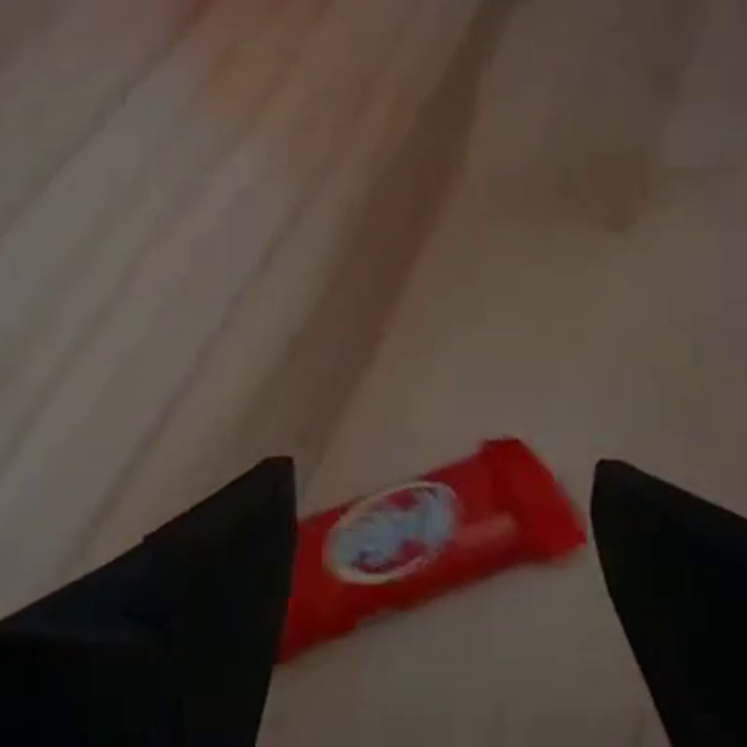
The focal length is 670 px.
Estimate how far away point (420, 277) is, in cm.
22.3
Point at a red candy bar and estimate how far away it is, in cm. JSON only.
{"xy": [474, 519], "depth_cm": 17.3}
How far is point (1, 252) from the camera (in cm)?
23.3
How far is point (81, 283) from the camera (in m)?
0.226
